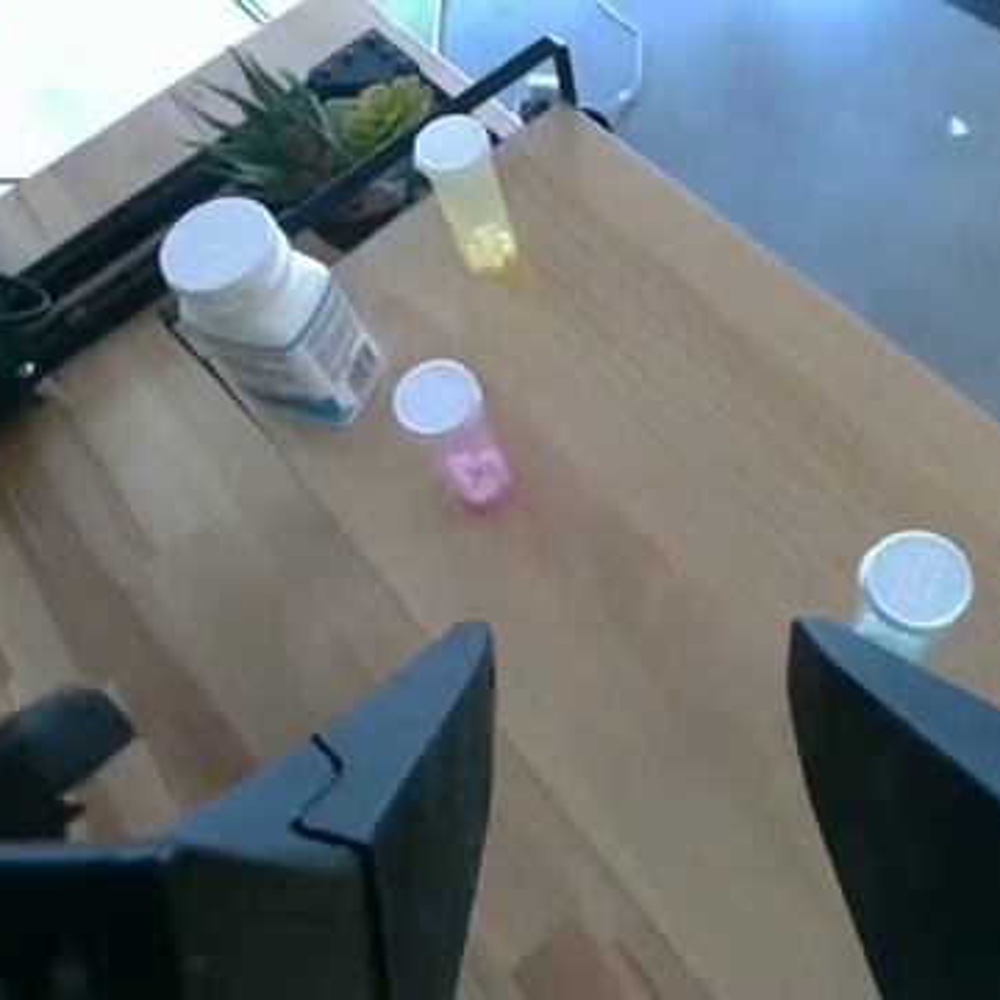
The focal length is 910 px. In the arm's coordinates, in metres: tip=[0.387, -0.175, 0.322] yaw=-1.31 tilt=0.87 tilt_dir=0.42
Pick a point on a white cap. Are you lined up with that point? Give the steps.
White cap: at (915, 579)
Where the gripper would land if lowered vertically: (714, 855)
Offset right in the image ≈ 0.058 m
Offset up in the image ≈ 0.057 m
Image right, in the arm's axes = (cos(yaw), sin(yaw)) = (cos(-1.31), sin(-1.31)) = (0.258, -0.966)
Image up, in the arm's axes = (-sin(yaw), cos(yaw)) = (0.966, 0.258)
Move = offset right × image right + offset up × image up = 0.058 × (0.258, -0.966) + 0.057 × (0.966, 0.258) = (0.070, -0.041) m
New position = tip + move = (0.387, -0.175) + (0.070, -0.041) = (0.457, -0.216) m
Distance to move = √(0.070² + (-0.041)²) = 0.081 m
Lined up (within 0.02 m)? 0.081 ≥ 0.02, so no
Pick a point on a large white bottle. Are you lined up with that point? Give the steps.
Large white bottle: at (270, 323)
Where the gripper would land if lowered vertically: (714, 855)
Offset right in the image ≈ -0.130 m
Offset up in the image ≈ 0.157 m
Image right, in the arm's axes = (cos(yaw), sin(yaw)) = (cos(-1.31), sin(-1.31)) = (0.258, -0.966)
Image up, in the arm's axes = (-sin(yaw), cos(yaw)) = (0.966, 0.258)
Move = offset right × image right + offset up × image up = -0.130 × (0.258, -0.966) + 0.157 × (0.966, 0.258) = (0.118, 0.166) m
New position = tip + move = (0.387, -0.175) + (0.118, 0.166) = (0.505, -0.009) m
Distance to move = √(0.118² + 0.166²) = 0.204 m
Lined up (within 0.02 m)? 0.204 ≥ 0.02, so no
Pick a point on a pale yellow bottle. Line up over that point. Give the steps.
Pale yellow bottle: at (456, 168)
Where the gripper would land if lowered vertically: (714, 855)
Offset right in the image ≈ -0.072 m
Offset up in the image ≈ 0.223 m
Image right, in the arm's axes = (cos(yaw), sin(yaw)) = (cos(-1.31), sin(-1.31)) = (0.258, -0.966)
Image up, in the arm's axes = (-sin(yaw), cos(yaw)) = (0.966, 0.258)
Move = offset right × image right + offset up × image up = -0.072 × (0.258, -0.966) + 0.223 × (0.966, 0.258) = (0.197, 0.127) m
New position = tip + move = (0.387, -0.175) + (0.197, 0.127) = (0.584, -0.048) m
Distance to move = √(0.197² + 0.127²) = 0.234 m
Lined up to begin with (within 0.02 m)? 0.234 ≥ 0.02, so no
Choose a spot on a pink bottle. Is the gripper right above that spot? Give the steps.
Pink bottle: at (437, 398)
Where the gripper would land if lowered vertically: (714, 855)
Offset right in the image ≈ -0.072 m
Offset up in the image ≈ 0.124 m
Image right, in the arm's axes = (cos(yaw), sin(yaw)) = (cos(-1.31), sin(-1.31)) = (0.258, -0.966)
Image up, in the arm's axes = (-sin(yaw), cos(yaw)) = (0.966, 0.258)
Move = offset right × image right + offset up × image up = -0.072 × (0.258, -0.966) + 0.124 × (0.966, 0.258) = (0.101, 0.102) m
New position = tip + move = (0.387, -0.175) + (0.101, 0.102) = (0.488, -0.073) m
Distance to move = √(0.101² + 0.102²) = 0.144 m
Lined up (within 0.02 m)? 0.144 ≥ 0.02, so no
